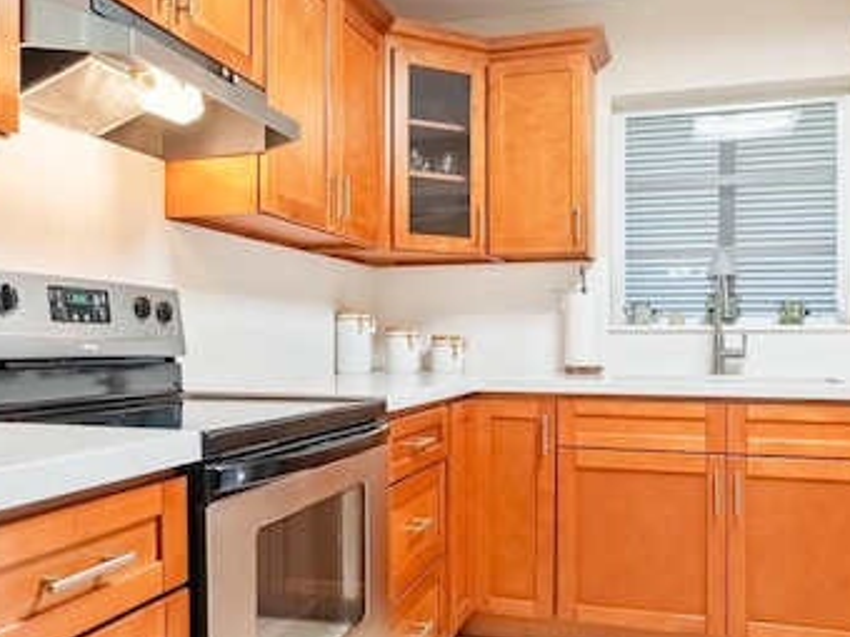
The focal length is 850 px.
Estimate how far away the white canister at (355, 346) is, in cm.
321.7
